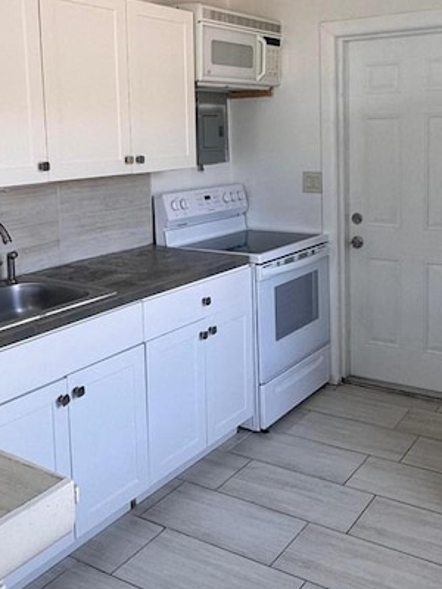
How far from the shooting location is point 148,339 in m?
2.58

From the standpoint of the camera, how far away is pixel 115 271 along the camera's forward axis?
2835 millimetres

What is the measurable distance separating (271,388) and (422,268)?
1.04m

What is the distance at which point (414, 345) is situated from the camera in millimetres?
3581

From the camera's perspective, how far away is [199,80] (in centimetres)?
308

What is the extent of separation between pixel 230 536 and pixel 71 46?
1970mm

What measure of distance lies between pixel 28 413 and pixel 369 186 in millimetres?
2202

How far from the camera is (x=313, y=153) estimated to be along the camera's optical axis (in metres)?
3.57

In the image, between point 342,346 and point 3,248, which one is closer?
point 3,248

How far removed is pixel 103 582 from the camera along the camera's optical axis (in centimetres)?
237

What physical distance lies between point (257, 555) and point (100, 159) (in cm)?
164

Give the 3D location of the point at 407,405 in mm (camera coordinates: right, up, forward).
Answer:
(1019, -593, 3532)

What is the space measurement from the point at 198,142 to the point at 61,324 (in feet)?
5.56

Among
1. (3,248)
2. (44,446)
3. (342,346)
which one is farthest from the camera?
(342,346)

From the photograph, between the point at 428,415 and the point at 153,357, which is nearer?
the point at 153,357

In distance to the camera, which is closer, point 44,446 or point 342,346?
point 44,446

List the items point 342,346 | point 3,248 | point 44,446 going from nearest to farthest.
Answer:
point 44,446, point 3,248, point 342,346

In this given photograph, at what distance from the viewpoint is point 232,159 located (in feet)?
12.8

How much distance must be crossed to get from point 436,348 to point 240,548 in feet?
5.35

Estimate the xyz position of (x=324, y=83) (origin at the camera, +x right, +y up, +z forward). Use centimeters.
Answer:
(58, 117, 343)

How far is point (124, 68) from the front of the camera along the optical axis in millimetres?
2708

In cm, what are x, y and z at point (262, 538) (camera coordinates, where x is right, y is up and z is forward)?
(17, -89, 253)

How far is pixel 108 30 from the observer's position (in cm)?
261
